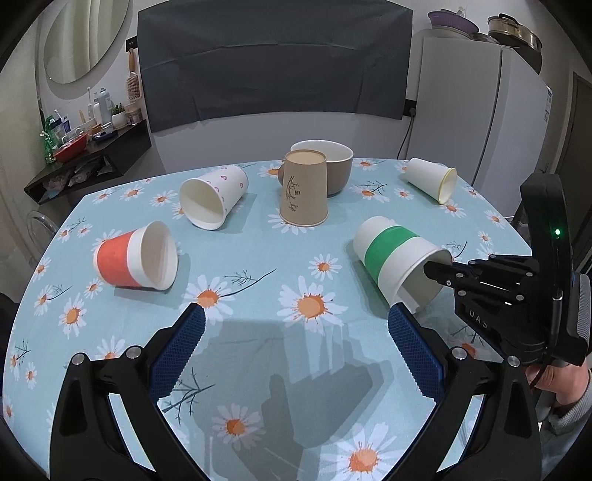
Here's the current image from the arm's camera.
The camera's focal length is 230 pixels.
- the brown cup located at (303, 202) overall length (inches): 4.0
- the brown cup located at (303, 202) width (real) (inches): 2.2
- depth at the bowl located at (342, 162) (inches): 12.1
